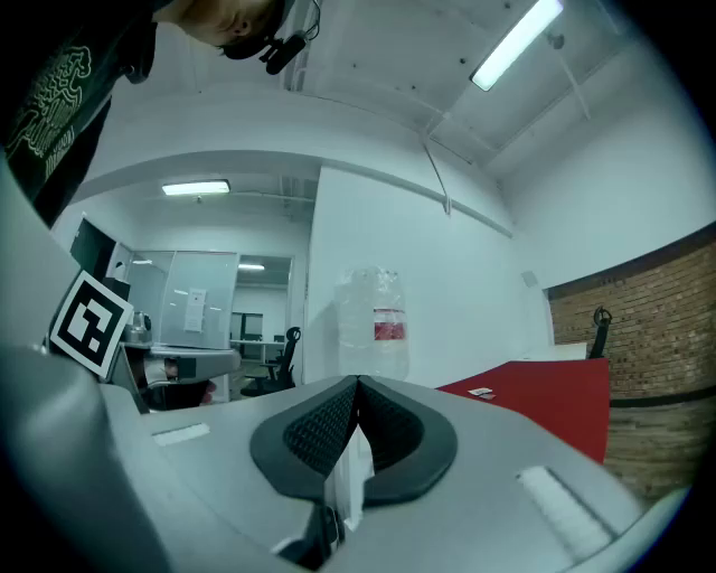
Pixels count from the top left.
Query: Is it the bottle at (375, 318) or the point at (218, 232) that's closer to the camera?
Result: The bottle at (375, 318).
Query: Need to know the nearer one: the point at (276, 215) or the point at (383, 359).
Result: The point at (383, 359).
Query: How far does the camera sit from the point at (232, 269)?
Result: 7.3 feet.
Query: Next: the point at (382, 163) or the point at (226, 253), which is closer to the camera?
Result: The point at (382, 163).
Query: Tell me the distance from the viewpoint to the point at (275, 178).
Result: 6.6 feet.
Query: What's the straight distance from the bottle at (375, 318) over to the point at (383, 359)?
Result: 0.4 feet.
